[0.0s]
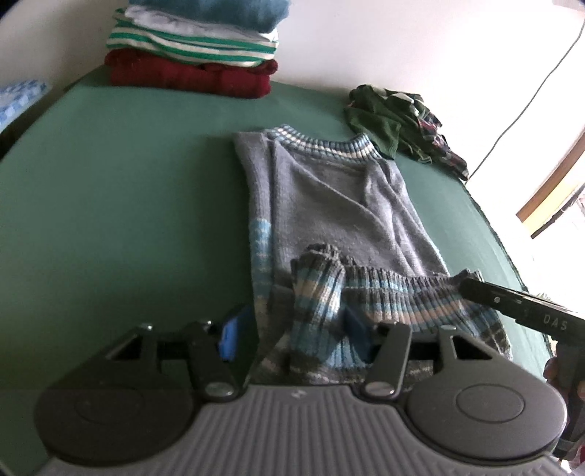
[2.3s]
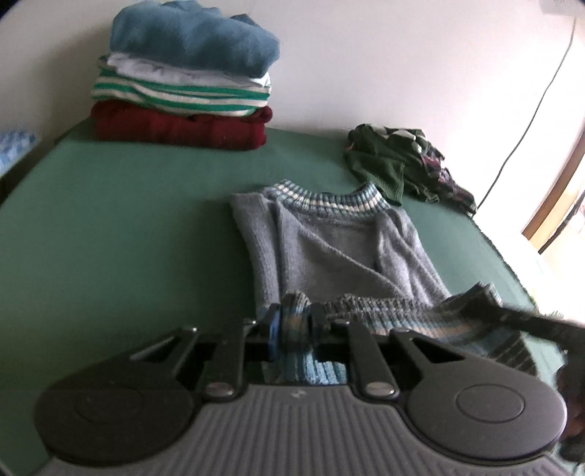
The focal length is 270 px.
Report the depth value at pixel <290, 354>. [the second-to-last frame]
Somewhere near 13 centimetres.
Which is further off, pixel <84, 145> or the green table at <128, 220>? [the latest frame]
It's pixel <84, 145>.
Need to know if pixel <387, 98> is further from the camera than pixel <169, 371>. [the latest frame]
yep
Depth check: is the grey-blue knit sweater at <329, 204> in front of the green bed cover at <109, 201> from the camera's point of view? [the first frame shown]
nope
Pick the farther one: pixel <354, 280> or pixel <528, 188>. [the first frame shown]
The more distant is pixel <528, 188>.
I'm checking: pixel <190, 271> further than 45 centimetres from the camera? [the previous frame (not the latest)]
nope
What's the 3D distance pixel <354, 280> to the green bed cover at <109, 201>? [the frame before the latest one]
Around 21 centimetres, point to point.
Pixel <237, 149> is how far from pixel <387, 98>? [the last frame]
Around 37 centimetres.
